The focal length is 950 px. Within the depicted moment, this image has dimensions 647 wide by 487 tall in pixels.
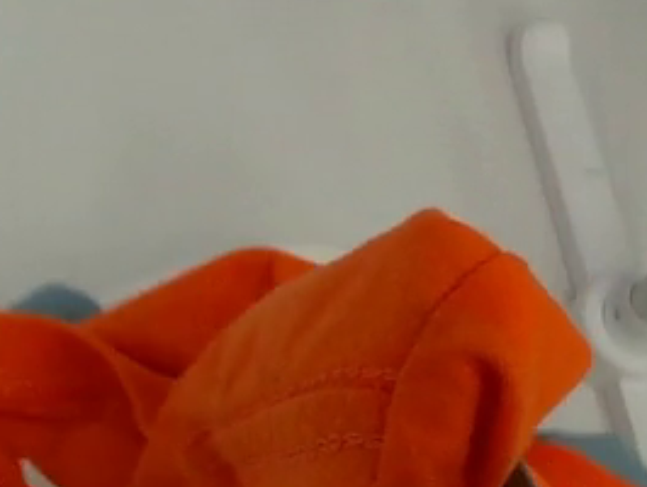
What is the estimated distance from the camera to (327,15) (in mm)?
546

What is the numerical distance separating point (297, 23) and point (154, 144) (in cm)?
10.9

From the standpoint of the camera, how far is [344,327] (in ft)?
0.41

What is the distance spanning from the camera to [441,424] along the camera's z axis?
0.10 meters

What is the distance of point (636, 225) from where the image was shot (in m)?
0.50

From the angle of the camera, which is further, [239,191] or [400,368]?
[239,191]

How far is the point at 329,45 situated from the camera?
1.758ft

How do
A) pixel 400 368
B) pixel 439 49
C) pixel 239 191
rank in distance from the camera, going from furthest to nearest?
pixel 439 49
pixel 239 191
pixel 400 368

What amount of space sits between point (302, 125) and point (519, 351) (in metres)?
0.41

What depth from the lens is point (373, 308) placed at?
122 mm

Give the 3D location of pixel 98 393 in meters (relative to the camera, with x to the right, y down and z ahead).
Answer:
(-0.071, 0.048, 0.314)

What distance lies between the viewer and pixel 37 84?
1.672 ft

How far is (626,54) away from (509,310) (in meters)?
0.48

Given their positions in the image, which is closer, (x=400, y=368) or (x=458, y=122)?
(x=400, y=368)

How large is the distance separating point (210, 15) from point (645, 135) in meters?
0.25

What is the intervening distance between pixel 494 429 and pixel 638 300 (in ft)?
1.12

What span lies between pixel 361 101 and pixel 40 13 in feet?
0.56

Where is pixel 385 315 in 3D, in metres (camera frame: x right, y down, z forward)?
(0.008, 0.009, 0.119)

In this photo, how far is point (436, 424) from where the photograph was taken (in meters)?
0.10

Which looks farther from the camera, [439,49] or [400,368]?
[439,49]

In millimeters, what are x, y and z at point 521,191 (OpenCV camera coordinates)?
(106, -28, 501)

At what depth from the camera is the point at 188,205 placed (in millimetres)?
483

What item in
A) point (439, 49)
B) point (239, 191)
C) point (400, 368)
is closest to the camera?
point (400, 368)
